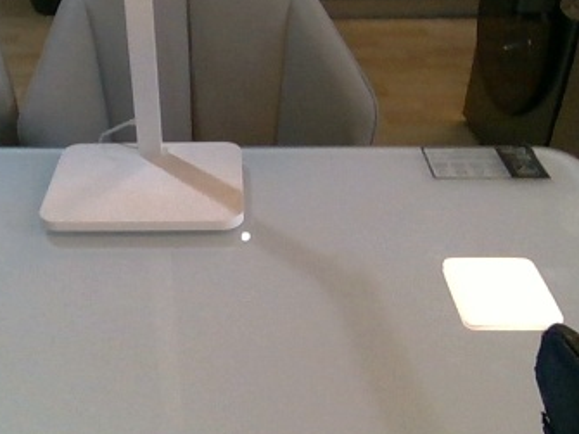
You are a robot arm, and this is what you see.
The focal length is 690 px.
Depth comparison between the spot at <541, 159> and the spot at <120, 197>: which is farther?

The spot at <541, 159>

Quick one: depth of the spot at <348, 374>?

590 millimeters

I need the actual distance from the spot at <120, 197> to the spot at <348, 374>, not the on-screen one.

319 millimeters

